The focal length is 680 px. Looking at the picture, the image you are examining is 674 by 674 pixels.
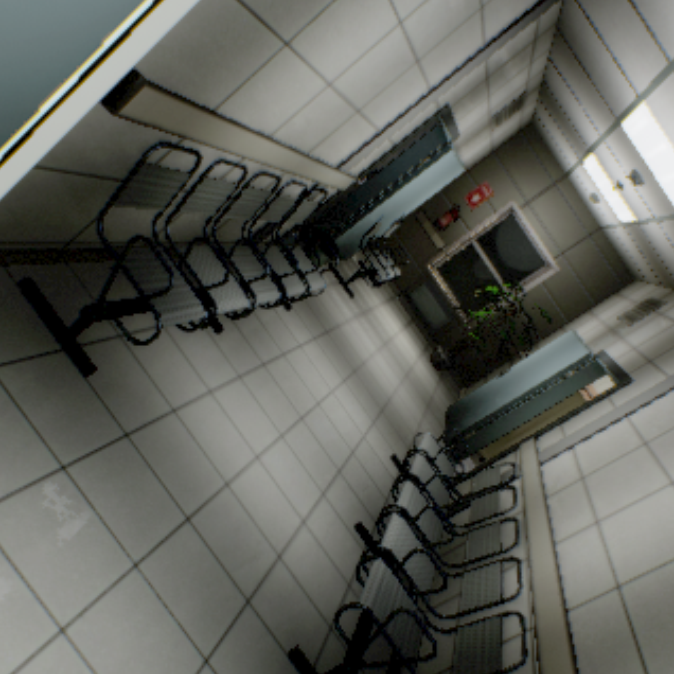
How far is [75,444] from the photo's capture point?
2.89 m

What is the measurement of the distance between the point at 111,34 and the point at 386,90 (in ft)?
9.10

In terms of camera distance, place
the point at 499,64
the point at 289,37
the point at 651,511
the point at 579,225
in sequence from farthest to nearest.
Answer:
the point at 579,225 → the point at 499,64 → the point at 651,511 → the point at 289,37

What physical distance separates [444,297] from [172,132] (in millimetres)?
9010

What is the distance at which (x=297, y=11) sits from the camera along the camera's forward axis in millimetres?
3006

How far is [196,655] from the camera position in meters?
2.69

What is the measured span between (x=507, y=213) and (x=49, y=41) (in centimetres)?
1005

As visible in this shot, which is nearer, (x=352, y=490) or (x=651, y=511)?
(x=651, y=511)

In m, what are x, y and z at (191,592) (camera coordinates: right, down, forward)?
(-0.65, 1.14, 2.91)

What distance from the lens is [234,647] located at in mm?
2908

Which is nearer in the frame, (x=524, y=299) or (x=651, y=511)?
(x=651, y=511)

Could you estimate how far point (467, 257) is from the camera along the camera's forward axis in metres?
11.7

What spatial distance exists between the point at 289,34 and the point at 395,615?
9.17 feet

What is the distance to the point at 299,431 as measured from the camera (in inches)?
196

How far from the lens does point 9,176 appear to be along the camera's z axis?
2607mm

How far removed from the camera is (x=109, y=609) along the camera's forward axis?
97.3 inches

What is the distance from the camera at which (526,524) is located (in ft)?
14.9

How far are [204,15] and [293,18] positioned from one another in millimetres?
569

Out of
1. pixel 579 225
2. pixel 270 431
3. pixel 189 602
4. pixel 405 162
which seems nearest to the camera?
pixel 189 602

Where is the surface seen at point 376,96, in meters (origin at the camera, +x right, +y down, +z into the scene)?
(0.26, -1.58, 4.74)

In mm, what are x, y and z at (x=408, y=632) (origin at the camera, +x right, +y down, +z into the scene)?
(365, 1529, 3342)

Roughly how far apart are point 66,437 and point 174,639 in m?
0.96

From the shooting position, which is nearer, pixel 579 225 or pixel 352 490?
pixel 352 490
